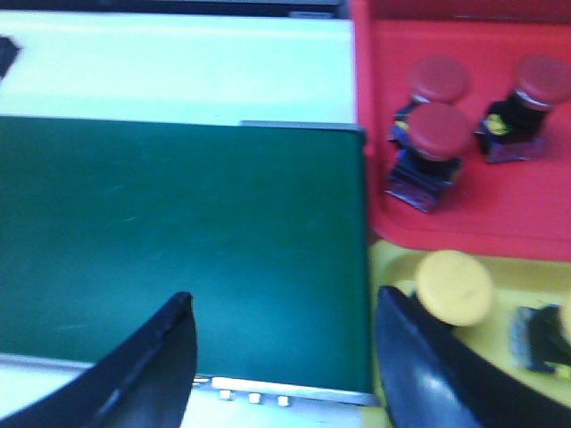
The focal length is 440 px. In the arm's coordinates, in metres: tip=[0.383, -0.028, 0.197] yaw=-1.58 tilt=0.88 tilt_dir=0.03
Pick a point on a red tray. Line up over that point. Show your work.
Red tray: at (508, 209)
Spot straight below the gripper: (304, 382)
Error right in the picture ≈ 0.150 m
Error up in the picture ≈ 0.122 m
Picture right, in the arm's axes = (cos(yaw), sin(yaw)) = (cos(-1.58), sin(-1.58)) = (-0.009, -1.000)
Picture up, in the arm's axes = (-sin(yaw), cos(yaw)) = (1.000, -0.009)
Move = error right × picture right + error up × picture up = 0.150 × (-0.009, -1.000) + 0.122 × (1.000, -0.009) = (0.121, -0.151) m
Target = tip + move = (0.383, -0.028) + (0.121, -0.151) = (0.504, -0.179) m
Distance to move = √(0.121² + (-0.151)²) = 0.193 m
Lined up before moving (within 0.02 m)? 0.193 ≥ 0.02, so no
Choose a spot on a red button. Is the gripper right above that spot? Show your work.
Red button: at (439, 78)
Spot straight below the gripper: (304, 382)
Error right in the picture ≈ 0.091 m
Error up in the picture ≈ 0.176 m
Picture right, in the arm's axes = (cos(yaw), sin(yaw)) = (cos(-1.58), sin(-1.58)) = (-0.009, -1.000)
Picture up, in the arm's axes = (-sin(yaw), cos(yaw)) = (1.000, -0.009)
Move = error right × picture right + error up × picture up = 0.091 × (-0.009, -1.000) + 0.176 × (1.000, -0.009) = (0.175, -0.093) m
Target = tip + move = (0.383, -0.028) + (0.175, -0.093) = (0.558, -0.121) m
Distance to move = √(0.175² + (-0.093)²) = 0.198 m
Lined up (within 0.02 m)? 0.198 ≥ 0.02, so no
